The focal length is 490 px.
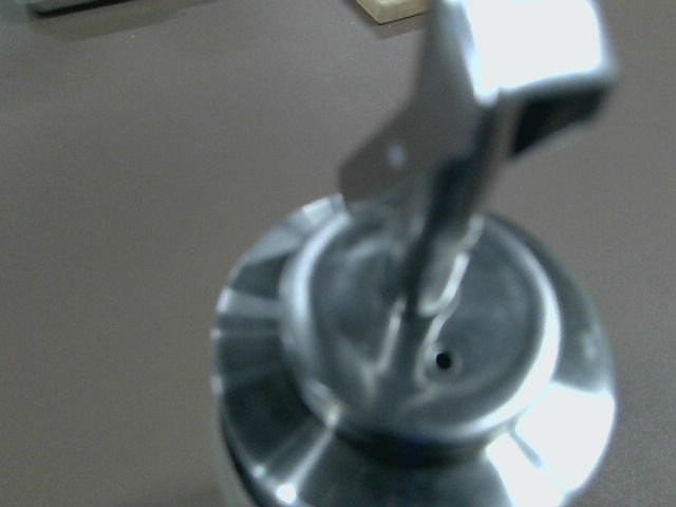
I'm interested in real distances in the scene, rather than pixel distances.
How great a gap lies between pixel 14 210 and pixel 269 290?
0.288m

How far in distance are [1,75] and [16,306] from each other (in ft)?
0.714

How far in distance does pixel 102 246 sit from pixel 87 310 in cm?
4.0

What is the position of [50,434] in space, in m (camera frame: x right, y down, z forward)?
(-0.127, 0.080, 0.214)

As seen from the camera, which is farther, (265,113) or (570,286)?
(265,113)

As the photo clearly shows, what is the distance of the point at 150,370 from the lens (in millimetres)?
231

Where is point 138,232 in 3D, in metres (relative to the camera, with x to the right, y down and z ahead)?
(-0.114, -0.011, 0.279)

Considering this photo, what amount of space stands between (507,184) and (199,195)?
0.619 ft

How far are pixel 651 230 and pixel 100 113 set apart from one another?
0.361 m

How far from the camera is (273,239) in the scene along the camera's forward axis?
0.076 meters

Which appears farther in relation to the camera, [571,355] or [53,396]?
[53,396]

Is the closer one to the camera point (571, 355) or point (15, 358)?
point (571, 355)

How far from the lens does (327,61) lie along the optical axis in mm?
375

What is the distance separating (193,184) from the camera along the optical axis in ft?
0.987

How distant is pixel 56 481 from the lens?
0.203m

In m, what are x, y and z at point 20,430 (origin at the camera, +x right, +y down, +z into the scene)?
(-0.141, 0.079, 0.215)

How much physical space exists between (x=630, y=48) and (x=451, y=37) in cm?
43.9

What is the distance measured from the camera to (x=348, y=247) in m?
0.065

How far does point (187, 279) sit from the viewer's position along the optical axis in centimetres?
26.1

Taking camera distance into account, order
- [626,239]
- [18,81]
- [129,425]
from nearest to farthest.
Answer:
1. [129,425]
2. [626,239]
3. [18,81]

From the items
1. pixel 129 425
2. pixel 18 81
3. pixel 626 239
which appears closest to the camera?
pixel 129 425

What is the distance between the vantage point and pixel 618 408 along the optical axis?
0.220 m

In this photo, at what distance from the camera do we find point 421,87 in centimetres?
3.8
